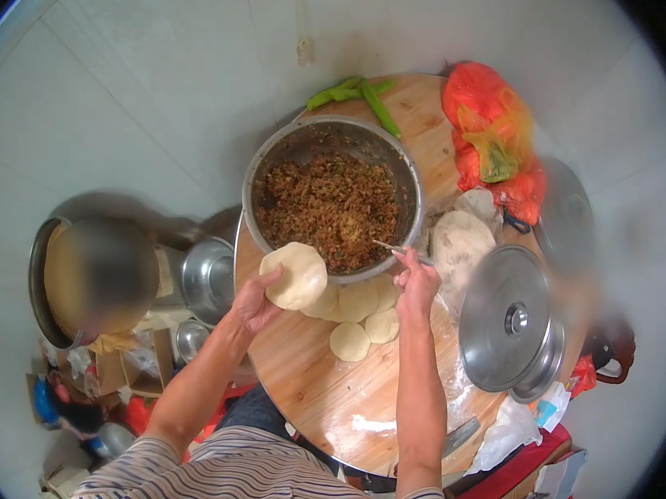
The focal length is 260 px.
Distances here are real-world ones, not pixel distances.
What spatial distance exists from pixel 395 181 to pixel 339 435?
65.8cm

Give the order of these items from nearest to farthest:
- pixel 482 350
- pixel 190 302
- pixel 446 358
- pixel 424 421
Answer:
pixel 424 421
pixel 482 350
pixel 446 358
pixel 190 302

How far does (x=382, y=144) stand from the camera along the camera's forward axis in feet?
1.854

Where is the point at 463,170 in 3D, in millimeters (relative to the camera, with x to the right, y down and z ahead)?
(369, -221, 633)

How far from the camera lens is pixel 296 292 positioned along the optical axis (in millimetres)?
429

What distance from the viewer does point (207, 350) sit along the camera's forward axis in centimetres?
35.3

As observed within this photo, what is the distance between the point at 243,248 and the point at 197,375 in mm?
342

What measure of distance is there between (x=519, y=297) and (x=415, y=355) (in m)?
0.363

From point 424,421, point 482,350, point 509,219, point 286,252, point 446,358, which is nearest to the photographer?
point 424,421

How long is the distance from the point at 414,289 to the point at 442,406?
0.210 meters

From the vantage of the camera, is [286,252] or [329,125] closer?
[286,252]

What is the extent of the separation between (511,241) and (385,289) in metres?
0.452

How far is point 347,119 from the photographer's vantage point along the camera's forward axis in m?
0.557

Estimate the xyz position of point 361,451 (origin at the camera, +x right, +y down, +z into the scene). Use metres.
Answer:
(0.089, 0.535, 0.524)

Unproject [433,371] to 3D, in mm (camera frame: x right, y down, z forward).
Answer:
(169, 199, 365)

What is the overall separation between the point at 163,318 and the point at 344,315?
106.9 centimetres

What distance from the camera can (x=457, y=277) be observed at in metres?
0.531

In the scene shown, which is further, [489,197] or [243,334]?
[489,197]

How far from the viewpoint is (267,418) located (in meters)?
0.555

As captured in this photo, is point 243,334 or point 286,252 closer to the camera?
point 243,334

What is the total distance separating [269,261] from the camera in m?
0.438

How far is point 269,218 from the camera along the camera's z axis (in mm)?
558

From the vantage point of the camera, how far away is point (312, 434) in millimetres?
531
